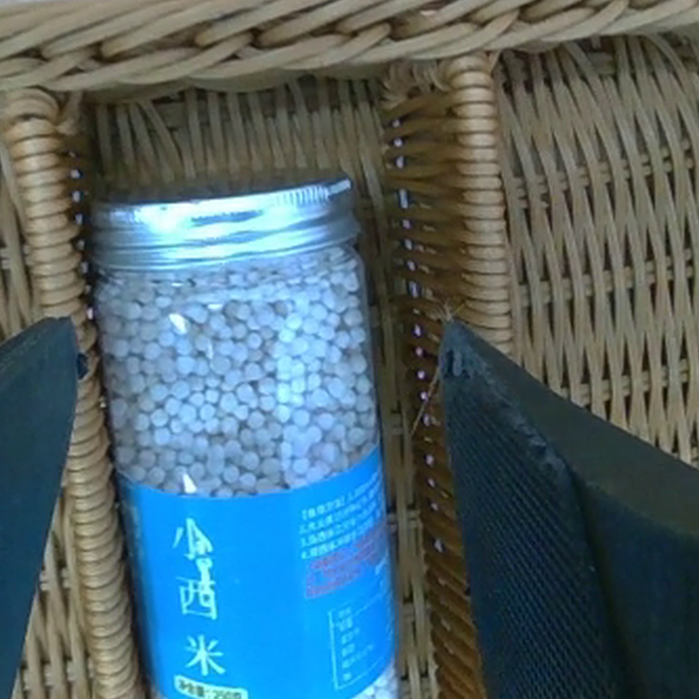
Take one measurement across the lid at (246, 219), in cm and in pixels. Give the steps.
Real size ≈ 5.2 cm
Endpoints: (93, 239), (353, 206)
Apparent size = √((353 − 93)² + (239 − 206)²) = 262 px
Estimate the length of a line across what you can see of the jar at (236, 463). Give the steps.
Real size ≈ 5.3 cm
Endpoints: (121, 475), (380, 450)
Apparent size = √((380 − 121)² + (475 − 450)²) = 260 px
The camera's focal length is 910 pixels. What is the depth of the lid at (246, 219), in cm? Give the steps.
Distance = focal length × real size / apparent size = 910 × 5.2 / 262 = 18.1 cm
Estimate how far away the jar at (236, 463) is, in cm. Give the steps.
Distance = focal length × real size / apparent size = 910 × 5.3 / 260 = 18.6 cm
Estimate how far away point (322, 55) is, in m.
0.179
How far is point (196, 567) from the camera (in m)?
0.182
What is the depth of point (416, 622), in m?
0.250
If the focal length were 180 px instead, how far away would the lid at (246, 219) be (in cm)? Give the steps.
Distance = focal length × real size / apparent size = 180 × 5.2 / 262 = 3.6 cm
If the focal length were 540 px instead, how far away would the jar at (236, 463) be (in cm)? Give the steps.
Distance = focal length × real size / apparent size = 540 × 5.3 / 260 = 11.0 cm
